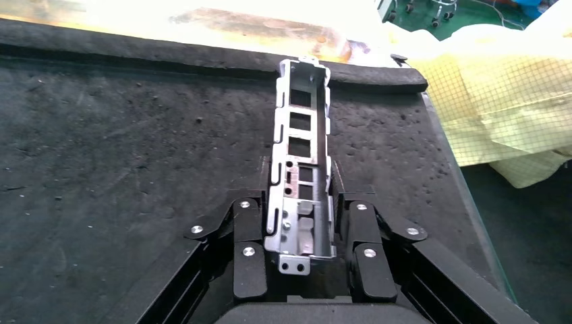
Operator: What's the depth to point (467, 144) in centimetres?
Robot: 31.4 centimetres.
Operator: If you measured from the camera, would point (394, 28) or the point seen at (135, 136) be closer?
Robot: The point seen at (135, 136).
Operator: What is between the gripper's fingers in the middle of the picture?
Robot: A long metal bracket with cutouts
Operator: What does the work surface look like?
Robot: A dark, worn, speckled mat
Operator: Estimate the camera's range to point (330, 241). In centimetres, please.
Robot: 13.1 centimetres.
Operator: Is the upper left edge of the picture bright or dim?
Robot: Bright, nearly washed out
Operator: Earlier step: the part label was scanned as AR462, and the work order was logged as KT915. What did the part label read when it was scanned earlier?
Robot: The part label read AR462.
